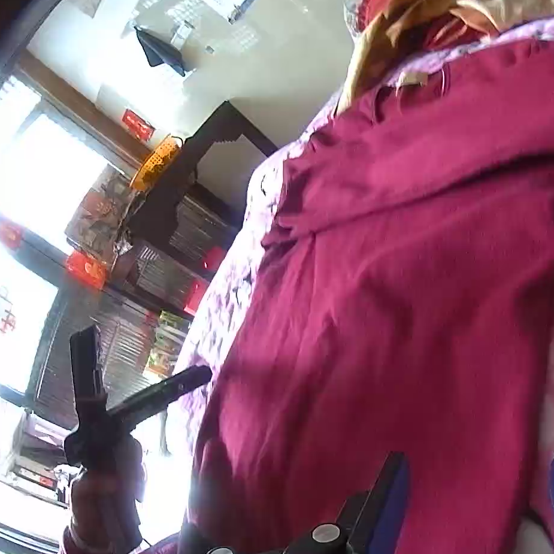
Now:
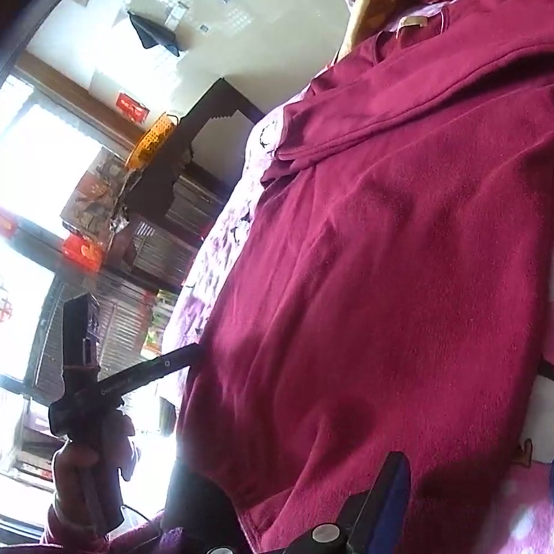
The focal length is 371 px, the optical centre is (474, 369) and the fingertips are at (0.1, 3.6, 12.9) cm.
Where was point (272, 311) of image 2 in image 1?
[278, 397]
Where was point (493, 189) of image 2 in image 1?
[490, 323]
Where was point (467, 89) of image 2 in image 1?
[467, 180]
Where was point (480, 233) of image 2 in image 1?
[476, 369]
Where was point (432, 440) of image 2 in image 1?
out of view
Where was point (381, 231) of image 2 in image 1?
[381, 339]
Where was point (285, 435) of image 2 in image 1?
[298, 526]
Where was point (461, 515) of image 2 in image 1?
out of view
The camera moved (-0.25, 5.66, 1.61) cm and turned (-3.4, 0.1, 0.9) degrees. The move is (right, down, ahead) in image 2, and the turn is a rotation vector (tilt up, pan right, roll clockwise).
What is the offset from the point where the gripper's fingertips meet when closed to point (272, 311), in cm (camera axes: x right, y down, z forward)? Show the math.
Same point in image 1: (278, 397)
Lens distortion: too large to triangulate
Depth: about 26.2 cm
Right of the camera: about -16.1 cm
Down from the camera: about -4.6 cm
Offset = (right, down, depth) - fingertips = (-16.1, -4.6, 26.2) - (0.1, 3.6, 12.9) = (-16.2, -8.2, 13.3) cm
Is that point where the fingertips would close? no
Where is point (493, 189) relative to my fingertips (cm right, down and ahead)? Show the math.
Same point in image 1: (490, 323)
Lens distortion: too large to triangulate
Depth: about 17.9 cm
Right of the camera: about 1.0 cm
Down from the camera: about -9.5 cm
Offset = (right, down, depth) - fingertips = (1.0, -9.5, 17.9) - (0.1, 3.6, 12.9) = (0.9, -13.1, 5.0) cm
Is that point where the fingertips would close? no
